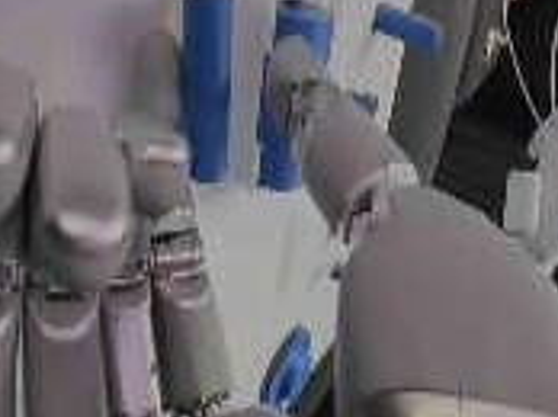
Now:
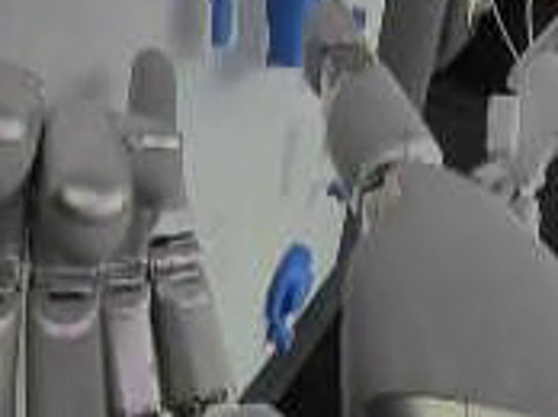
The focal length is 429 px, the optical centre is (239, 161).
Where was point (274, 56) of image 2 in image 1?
[267, 174]
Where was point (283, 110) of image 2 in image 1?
[280, 219]
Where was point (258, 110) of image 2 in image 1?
[249, 218]
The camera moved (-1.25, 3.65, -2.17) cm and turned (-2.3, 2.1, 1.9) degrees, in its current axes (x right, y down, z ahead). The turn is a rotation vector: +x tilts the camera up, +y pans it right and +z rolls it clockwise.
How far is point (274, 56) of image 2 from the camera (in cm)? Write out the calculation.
Match in image 1: (267, 174)
Lens distortion: too large to triangulate
Estimated depth ≈ 19.4 cm
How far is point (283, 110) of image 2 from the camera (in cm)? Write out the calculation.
Match in image 1: (280, 219)
Lens distortion: too large to triangulate
Estimated depth ≈ 26.1 cm
